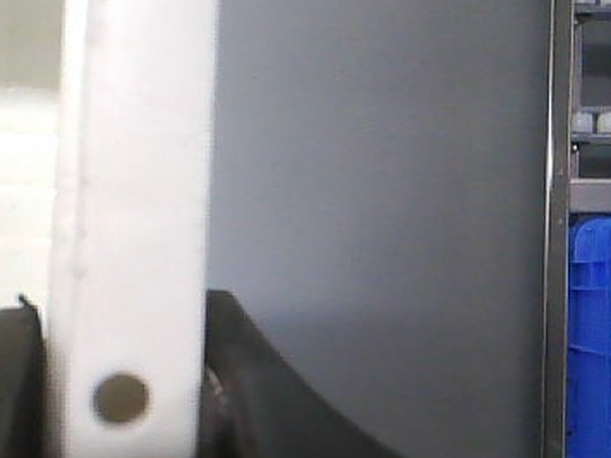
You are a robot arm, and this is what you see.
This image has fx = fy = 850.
3D distance between the point at (258, 381) and the point at (6, 180): 0.228 m.
sensor-to-point at (338, 450) distance: 0.079 m.
range to the point at (258, 381): 0.096 m.
the point at (186, 146) distance from lens: 0.099 m.
the point at (98, 273) camera distance: 0.094 m.
the point at (198, 364) camera distance: 0.097 m.
deeper of the point at (6, 180) and the point at (201, 19): The point at (6, 180).
Distance (the point at (98, 273), the point at (186, 146)): 0.018 m.
